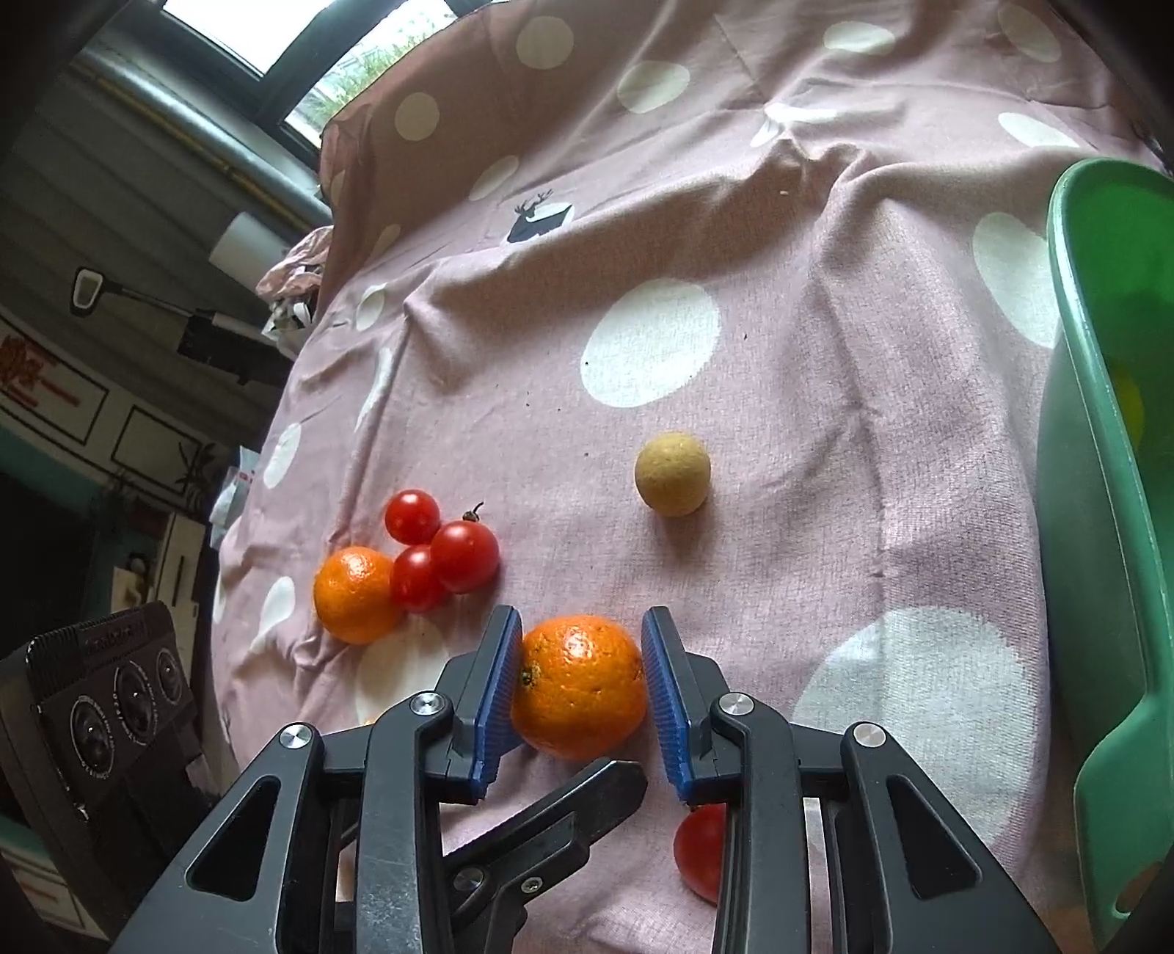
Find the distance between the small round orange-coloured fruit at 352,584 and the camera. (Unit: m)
0.183 m
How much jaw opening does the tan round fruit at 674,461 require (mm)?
24 mm
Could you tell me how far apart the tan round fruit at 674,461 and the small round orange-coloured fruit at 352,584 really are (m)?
0.148 m
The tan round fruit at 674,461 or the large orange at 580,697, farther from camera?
the tan round fruit
